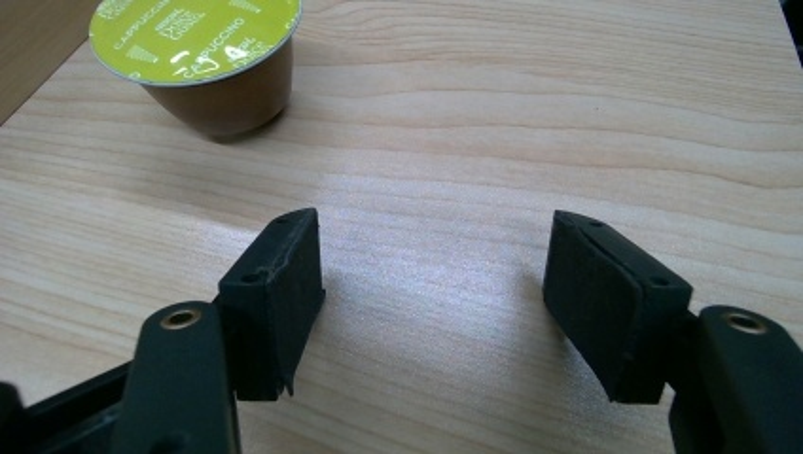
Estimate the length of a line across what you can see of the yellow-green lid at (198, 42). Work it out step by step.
True size: about 4.7 cm
Endpoints: (91, 42), (283, 42)
Size in pixels = 283 - 91 = 192 px
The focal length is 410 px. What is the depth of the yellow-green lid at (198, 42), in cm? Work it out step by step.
Distance = focal length * true size / size in pixels = 410 * 4.7 / 192 = 10.0 cm
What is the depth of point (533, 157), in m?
0.128
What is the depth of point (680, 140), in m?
0.132
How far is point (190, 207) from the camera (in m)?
0.119
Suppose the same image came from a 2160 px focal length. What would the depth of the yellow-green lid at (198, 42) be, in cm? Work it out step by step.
Distance = focal length * true size / size in pixels = 2160 * 4.7 / 192 = 52.9 cm
